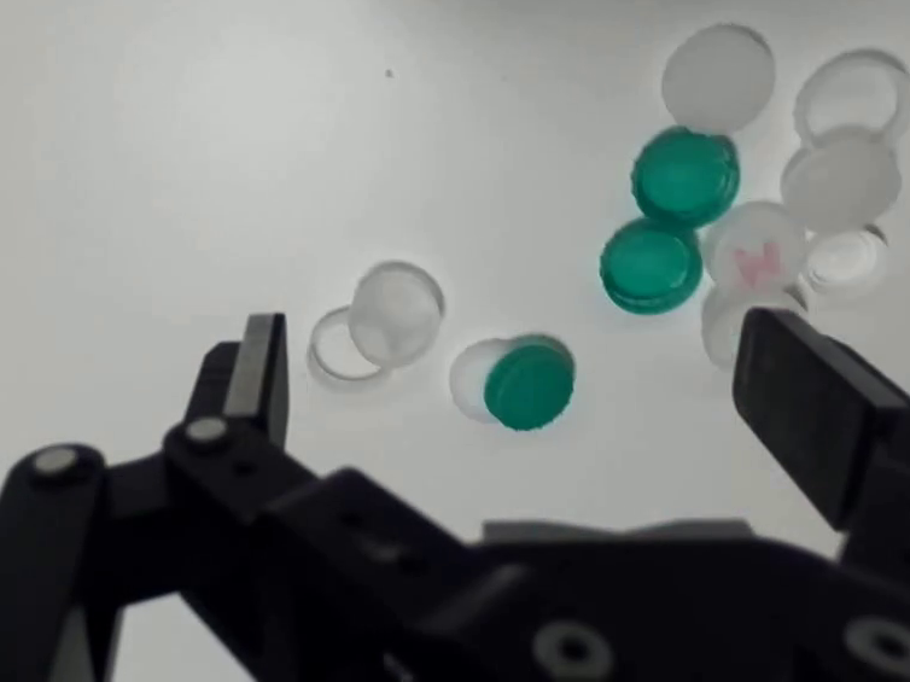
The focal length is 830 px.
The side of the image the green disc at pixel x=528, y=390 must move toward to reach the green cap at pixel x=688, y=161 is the right.
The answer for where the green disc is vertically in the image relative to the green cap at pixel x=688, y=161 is down.
